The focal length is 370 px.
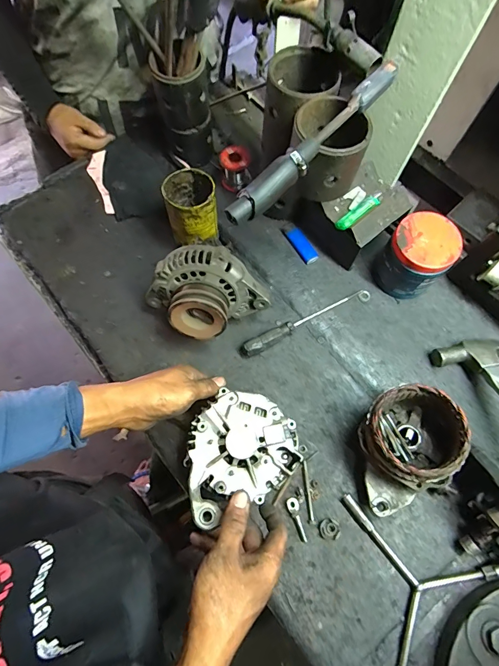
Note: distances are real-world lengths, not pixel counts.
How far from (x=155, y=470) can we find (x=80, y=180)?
65.1 centimetres

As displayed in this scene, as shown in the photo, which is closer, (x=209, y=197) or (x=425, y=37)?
(x=209, y=197)

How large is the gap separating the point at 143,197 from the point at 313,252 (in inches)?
12.97

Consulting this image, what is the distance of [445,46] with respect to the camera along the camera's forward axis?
0.57 m

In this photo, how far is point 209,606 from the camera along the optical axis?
12.32 inches

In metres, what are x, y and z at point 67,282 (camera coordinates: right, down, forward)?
(-0.303, -0.084, 0.613)

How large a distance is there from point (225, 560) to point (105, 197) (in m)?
0.61

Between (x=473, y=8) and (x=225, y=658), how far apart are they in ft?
2.69

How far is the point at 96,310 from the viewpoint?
23.18 inches

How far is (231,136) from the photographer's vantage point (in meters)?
0.72

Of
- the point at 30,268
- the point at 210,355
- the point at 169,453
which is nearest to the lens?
the point at 169,453

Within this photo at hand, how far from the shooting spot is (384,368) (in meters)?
0.56

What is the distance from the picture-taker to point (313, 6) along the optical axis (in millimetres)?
531

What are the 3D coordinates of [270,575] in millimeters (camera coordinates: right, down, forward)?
(19, 227, 344)

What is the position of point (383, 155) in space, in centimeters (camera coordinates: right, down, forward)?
(28.6, -37.7, 78.2)

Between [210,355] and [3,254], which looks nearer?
[210,355]

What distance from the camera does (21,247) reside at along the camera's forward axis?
627 millimetres

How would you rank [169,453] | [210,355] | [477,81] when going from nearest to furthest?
[169,453] → [210,355] → [477,81]

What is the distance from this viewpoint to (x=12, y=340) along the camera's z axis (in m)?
1.58

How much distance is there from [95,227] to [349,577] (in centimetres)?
66.0

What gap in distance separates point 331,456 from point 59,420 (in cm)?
35.2

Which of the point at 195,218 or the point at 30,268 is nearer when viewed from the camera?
the point at 195,218

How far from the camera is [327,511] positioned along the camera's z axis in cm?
48.6
